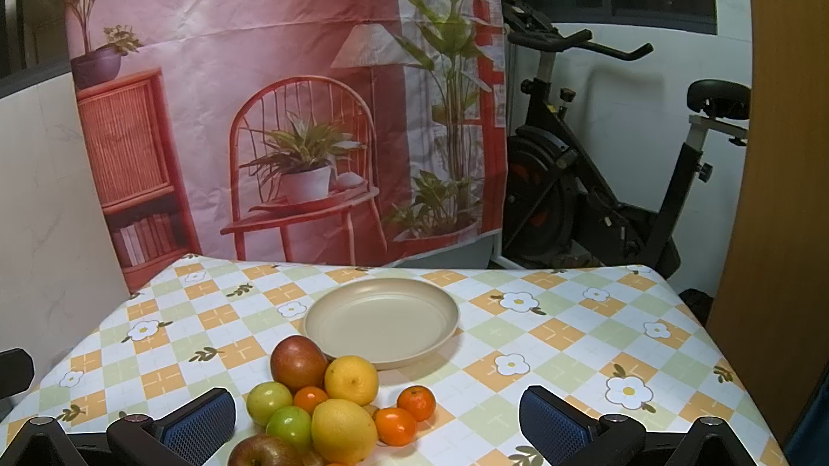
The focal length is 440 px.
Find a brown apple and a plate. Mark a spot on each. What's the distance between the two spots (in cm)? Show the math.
Brown apple: pixel (297, 363), depth ≈ 43.5 cm
Plate: pixel (389, 321), depth ≈ 57.8 cm
Offset across the image ≈ 10.1 cm
Depth offset = 57.8 - 43.5 = 14.3 cm
Total distance = sqrt(offset across the image^2 + depth offset^2) = sqrt(10.1^2 + 14.3^2) = 17.5 cm
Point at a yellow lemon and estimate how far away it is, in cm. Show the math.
Pixel: (349, 379)
Opposite edges: (325, 372), (377, 385)
Apparent span = sqrt((377 - 325)^2 + (385 - 372)^2) = 54 px
Actual span ≈ 5.3 cm
Distance = focal length * actual span / apparent span = 440 * 5.3 / 54 = 43.2 cm
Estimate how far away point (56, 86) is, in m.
0.904
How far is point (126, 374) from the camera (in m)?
0.514
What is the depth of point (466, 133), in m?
1.322
